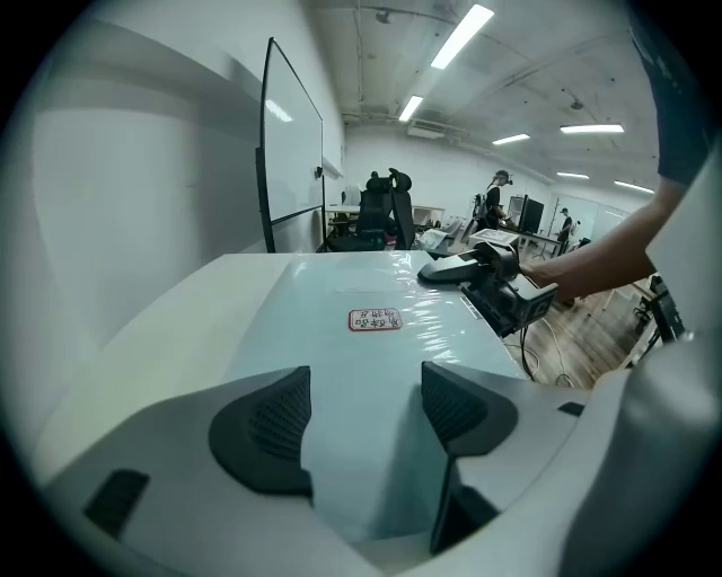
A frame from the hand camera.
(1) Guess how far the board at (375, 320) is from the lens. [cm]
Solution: 13.1
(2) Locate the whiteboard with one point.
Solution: (288, 145)
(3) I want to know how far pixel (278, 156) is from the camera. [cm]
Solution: 64.6
